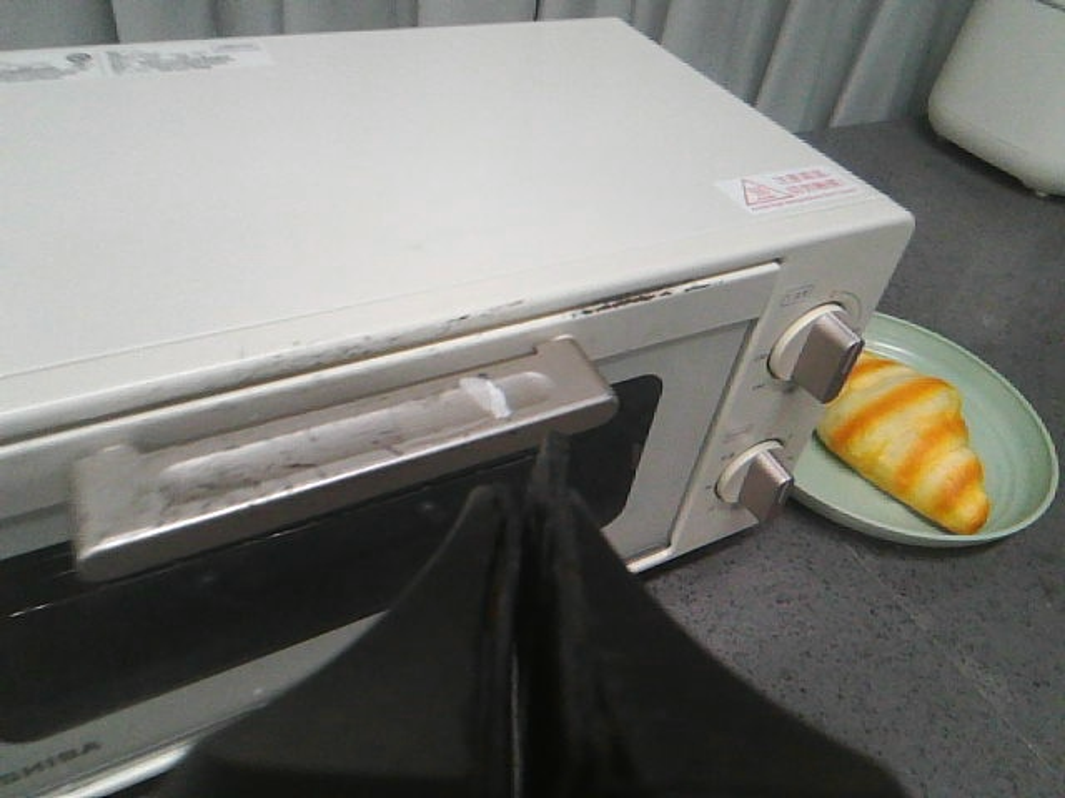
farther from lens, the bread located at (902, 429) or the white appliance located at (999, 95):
white appliance
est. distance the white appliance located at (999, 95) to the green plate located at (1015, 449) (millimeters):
441
